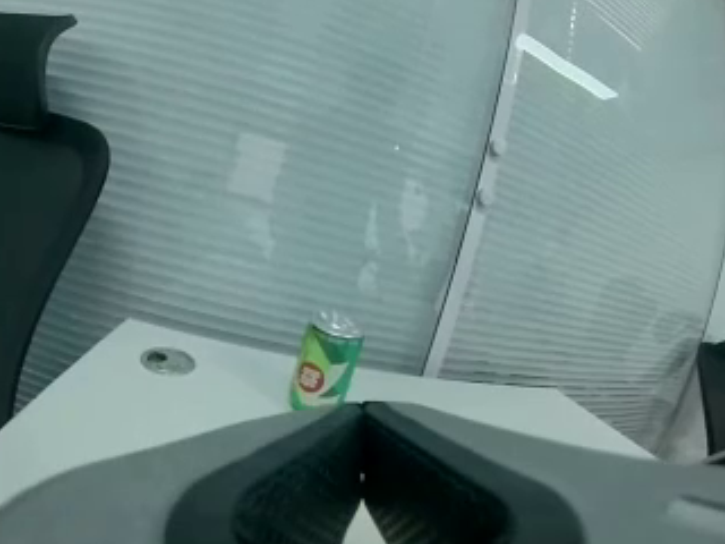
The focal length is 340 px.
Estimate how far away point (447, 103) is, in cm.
57.5
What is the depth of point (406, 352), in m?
0.617
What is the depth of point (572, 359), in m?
0.723
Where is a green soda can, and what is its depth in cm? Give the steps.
Pixel: (331, 341)
Opposite edges: (300, 355), (355, 370)
Size in the image = sqrt((355 - 300)^2 + (370 - 355)^2) = 57 px
True size ≈ 6.1 cm
Depth = focal length * true size / size in the image = 340 * 6.1 / 57 = 36.4 cm
